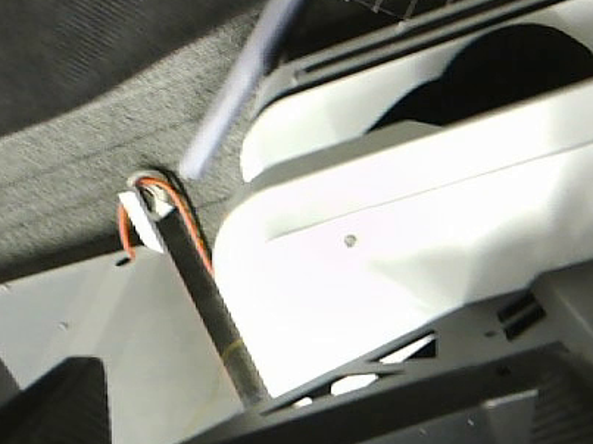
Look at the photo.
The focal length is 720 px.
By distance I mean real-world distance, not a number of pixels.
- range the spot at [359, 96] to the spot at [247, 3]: 37.7 cm
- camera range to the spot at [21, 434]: 9.1 cm
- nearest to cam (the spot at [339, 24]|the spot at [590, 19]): the spot at [590, 19]
